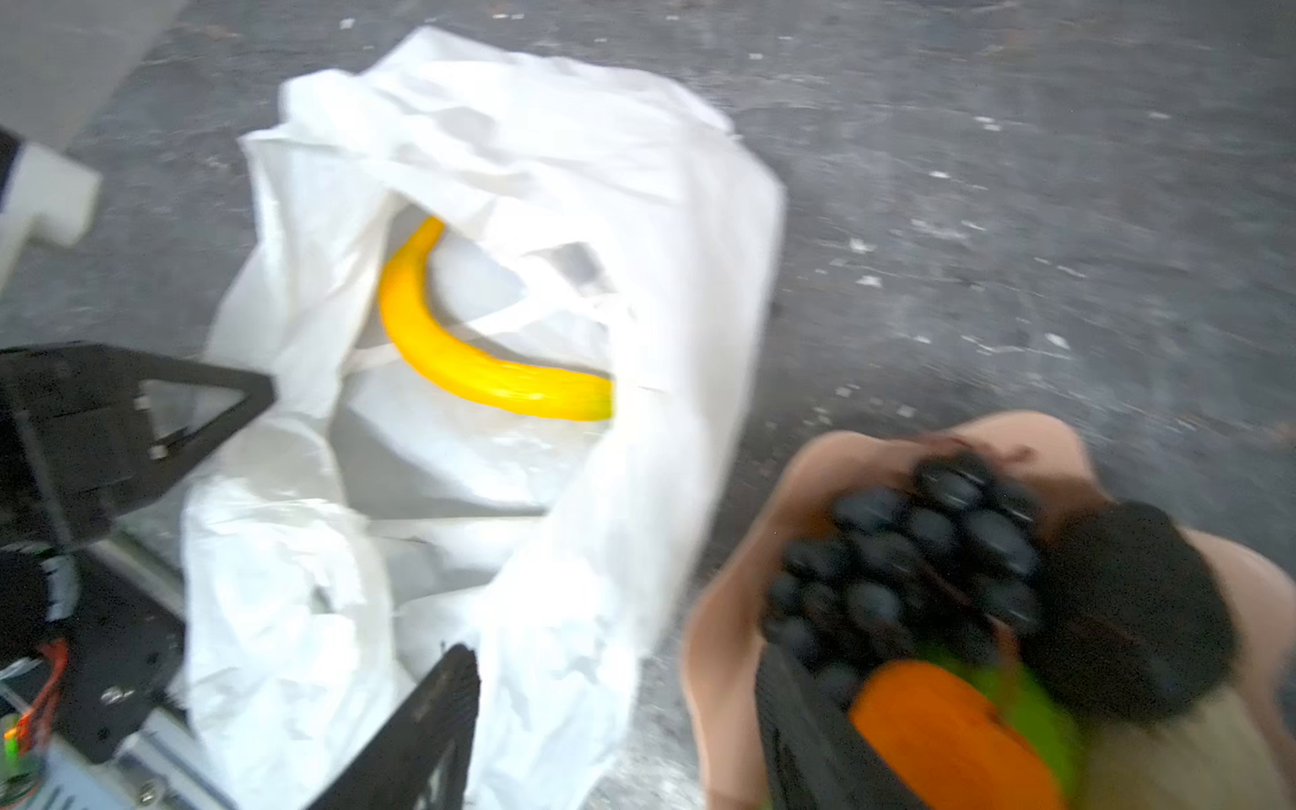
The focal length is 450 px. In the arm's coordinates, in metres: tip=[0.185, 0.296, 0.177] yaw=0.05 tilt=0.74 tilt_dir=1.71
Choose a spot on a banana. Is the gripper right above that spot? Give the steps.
Banana: at (449, 358)
Spot straight below the gripper: (640, 584)
Offset right in the image ~ -0.111 m
Offset up in the image ~ 0.121 m
Image right, in the arm's axes = (cos(yaw), sin(yaw)) = (cos(0.05), sin(0.05)) = (0.999, 0.050)
Image up, in the arm's axes = (-sin(yaw), cos(yaw)) = (-0.050, 0.999)
Move = offset right * image right + offset up * image up = -0.111 * (0.999, 0.050) + 0.121 * (-0.050, 0.999) = (-0.117, 0.115) m
New position = tip + move = (0.185, 0.296) + (-0.117, 0.115) = (0.068, 0.411) m
Distance to move = sqrt((-0.117)**2 + 0.115**2) = 0.164 m
Lined up (within 0.02 m)? 0.164 >= 0.02, so no
